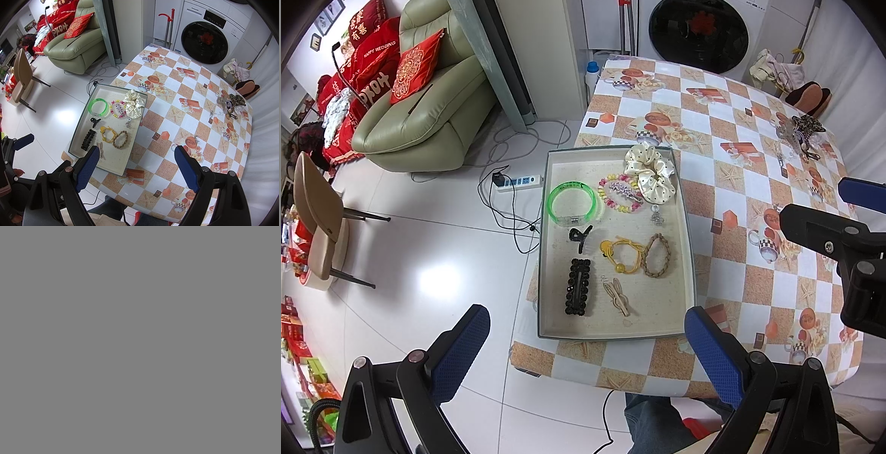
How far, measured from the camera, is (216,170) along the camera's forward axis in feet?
1.01

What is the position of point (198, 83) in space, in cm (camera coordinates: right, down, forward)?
(29.4, -16.8, 43.2)

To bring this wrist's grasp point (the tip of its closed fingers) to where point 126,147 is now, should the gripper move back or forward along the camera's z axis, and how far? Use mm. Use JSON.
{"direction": "forward", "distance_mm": 221}

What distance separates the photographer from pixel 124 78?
0.45m

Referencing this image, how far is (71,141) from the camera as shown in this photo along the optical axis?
1.065 feet

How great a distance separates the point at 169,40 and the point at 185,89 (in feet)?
2.17

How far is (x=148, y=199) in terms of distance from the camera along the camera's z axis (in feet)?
0.95

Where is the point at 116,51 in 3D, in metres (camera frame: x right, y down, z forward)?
(-0.221, -0.745, 1.003)

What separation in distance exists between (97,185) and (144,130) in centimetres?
26.5

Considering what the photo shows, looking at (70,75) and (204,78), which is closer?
(204,78)

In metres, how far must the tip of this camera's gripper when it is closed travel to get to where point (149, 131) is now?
0.25

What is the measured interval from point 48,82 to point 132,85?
1.67m

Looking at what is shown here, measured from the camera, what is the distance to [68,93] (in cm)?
110.7

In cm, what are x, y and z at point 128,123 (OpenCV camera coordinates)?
(-2.9, 1.8, 37.6)

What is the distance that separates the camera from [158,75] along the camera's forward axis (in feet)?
1.47

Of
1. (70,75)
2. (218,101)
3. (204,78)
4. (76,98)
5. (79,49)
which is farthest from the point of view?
(70,75)

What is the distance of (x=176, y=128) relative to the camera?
0.37m

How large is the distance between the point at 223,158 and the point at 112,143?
0.46 meters

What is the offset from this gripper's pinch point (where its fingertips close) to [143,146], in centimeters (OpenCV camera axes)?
(2.1, 5.6, 22.7)

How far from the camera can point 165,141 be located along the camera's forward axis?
0.36 meters

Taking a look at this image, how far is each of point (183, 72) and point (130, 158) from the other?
447mm

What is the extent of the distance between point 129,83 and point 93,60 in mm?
877

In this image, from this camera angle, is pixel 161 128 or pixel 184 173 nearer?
pixel 184 173

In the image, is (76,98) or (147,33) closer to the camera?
(147,33)

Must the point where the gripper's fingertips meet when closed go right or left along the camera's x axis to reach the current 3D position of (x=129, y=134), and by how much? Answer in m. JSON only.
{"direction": "left", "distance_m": 0.025}

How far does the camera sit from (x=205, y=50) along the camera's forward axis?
0.74 metres

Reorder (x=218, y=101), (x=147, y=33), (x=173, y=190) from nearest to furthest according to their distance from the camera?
(x=173, y=190), (x=218, y=101), (x=147, y=33)
